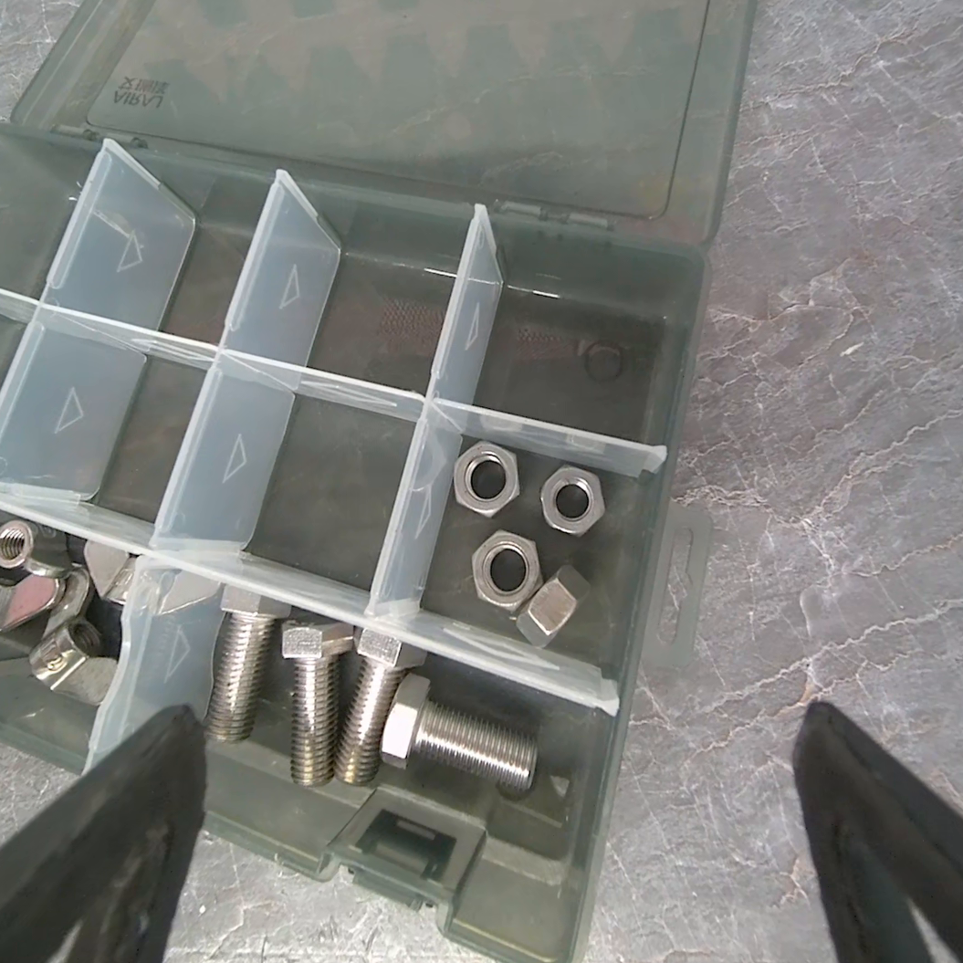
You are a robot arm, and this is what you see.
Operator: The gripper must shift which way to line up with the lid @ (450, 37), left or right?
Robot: Left.
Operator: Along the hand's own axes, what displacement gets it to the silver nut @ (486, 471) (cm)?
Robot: Left 0.2 centimeters / down 3.9 centimeters / forward 13.4 centimeters.
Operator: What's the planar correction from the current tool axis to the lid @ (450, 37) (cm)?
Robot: Left 1.9 centimeters / up 9.9 centimeters.
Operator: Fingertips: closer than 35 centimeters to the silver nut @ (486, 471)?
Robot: Yep.
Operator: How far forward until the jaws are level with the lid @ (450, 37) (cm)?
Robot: Roughly 26.5 centimeters.
